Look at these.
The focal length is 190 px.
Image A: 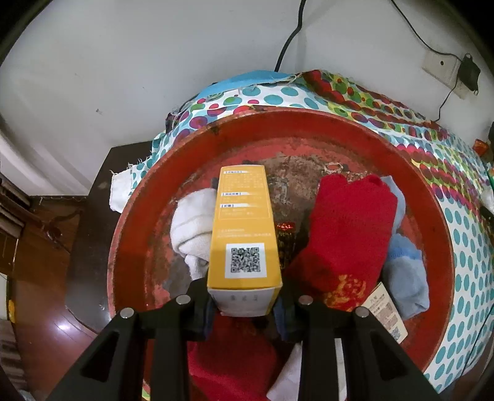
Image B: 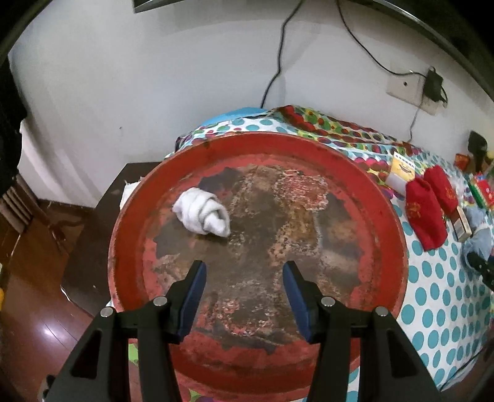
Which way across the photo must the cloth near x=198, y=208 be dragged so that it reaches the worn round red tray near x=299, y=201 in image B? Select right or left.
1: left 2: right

2: right

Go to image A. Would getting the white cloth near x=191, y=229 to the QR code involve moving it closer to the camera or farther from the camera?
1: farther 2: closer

2: closer

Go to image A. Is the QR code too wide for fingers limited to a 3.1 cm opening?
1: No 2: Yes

1: No

